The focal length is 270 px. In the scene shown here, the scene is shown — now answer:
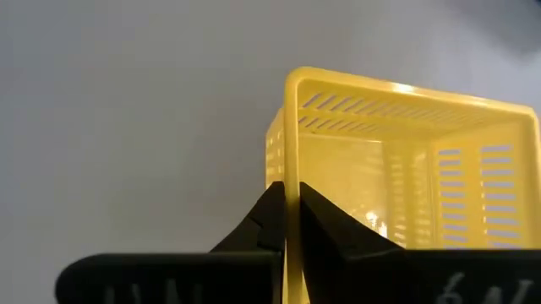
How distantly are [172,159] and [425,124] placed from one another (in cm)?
17.5

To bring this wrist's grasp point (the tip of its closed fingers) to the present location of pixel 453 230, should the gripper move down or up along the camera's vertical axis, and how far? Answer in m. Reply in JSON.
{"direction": "down", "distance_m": 0.039}

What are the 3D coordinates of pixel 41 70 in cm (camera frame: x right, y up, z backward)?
(-15.7, 5.5, -18.9)

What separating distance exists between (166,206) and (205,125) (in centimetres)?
6.8

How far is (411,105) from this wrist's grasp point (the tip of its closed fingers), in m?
0.08

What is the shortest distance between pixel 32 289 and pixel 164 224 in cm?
9.0

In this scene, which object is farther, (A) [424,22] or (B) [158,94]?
(A) [424,22]

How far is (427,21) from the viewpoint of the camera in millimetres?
269

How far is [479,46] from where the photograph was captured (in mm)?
284

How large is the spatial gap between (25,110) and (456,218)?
30.8 centimetres

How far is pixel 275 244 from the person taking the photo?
61 mm

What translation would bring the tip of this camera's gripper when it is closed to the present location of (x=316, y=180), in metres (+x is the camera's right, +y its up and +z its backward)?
(0.021, -0.001, -0.075)

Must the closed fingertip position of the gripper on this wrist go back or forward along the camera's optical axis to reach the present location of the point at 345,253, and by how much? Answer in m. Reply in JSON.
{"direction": "back", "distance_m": 0.053}

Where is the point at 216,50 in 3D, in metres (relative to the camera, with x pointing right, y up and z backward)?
(-0.041, 0.080, -0.219)

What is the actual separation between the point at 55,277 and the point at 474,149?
29.4 centimetres

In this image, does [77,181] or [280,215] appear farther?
[77,181]

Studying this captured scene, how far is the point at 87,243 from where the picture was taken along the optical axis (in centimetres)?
19.0

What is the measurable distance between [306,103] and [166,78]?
12.6cm

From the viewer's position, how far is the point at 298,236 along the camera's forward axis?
93 millimetres

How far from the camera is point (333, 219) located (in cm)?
7.2

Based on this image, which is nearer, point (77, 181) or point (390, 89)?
point (390, 89)

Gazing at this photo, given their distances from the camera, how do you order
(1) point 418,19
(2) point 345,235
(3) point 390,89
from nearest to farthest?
1. (2) point 345,235
2. (3) point 390,89
3. (1) point 418,19

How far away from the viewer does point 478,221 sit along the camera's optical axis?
18.0cm

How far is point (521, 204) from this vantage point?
15.9 centimetres

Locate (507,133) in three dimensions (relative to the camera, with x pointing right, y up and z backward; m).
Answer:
(0.144, 0.010, -0.164)

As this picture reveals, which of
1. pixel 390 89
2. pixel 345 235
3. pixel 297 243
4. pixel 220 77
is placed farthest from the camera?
pixel 220 77

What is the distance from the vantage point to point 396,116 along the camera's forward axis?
0.504 feet
